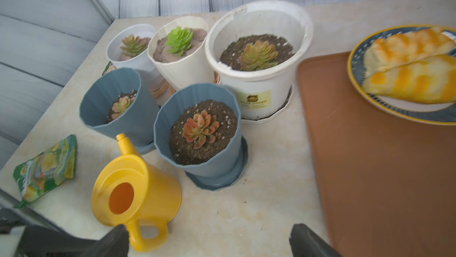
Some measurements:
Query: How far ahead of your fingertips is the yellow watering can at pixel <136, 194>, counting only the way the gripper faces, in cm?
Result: 10.9cm
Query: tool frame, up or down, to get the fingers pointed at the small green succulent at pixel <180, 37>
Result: up
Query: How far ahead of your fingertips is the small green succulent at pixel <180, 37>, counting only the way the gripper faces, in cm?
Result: 31.4cm
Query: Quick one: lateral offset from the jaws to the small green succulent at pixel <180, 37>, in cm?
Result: left 6.5cm
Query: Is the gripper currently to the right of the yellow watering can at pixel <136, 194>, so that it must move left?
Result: yep
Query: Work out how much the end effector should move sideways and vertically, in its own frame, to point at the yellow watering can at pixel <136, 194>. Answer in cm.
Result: left 10.4cm and down 8.9cm
